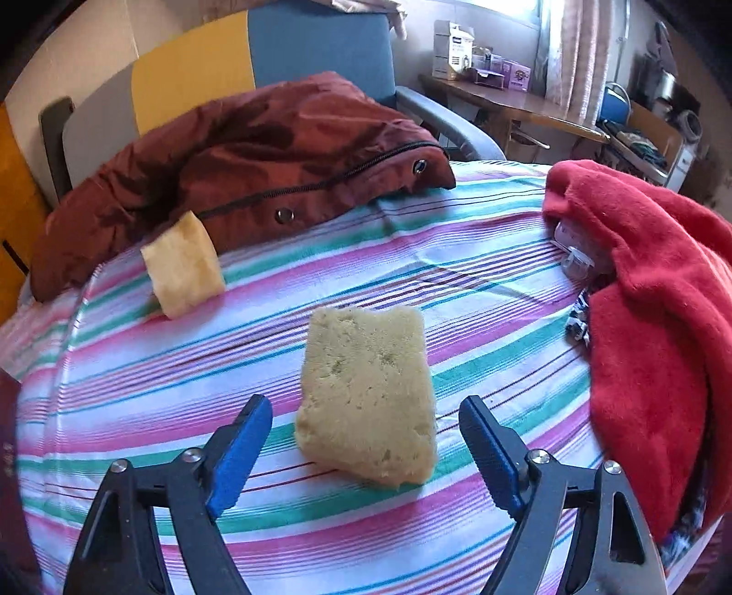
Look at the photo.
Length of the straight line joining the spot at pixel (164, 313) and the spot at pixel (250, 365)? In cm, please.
10.4cm
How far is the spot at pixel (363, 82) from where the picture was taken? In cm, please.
55.3cm
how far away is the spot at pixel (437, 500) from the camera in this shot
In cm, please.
11.9cm
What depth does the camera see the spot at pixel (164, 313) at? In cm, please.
19.2cm
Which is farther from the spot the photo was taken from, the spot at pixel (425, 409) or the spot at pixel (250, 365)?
the spot at pixel (250, 365)
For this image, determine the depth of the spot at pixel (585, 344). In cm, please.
16.2cm
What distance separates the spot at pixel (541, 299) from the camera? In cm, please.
18.6cm
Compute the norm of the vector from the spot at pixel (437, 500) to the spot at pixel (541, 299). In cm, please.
16.1cm
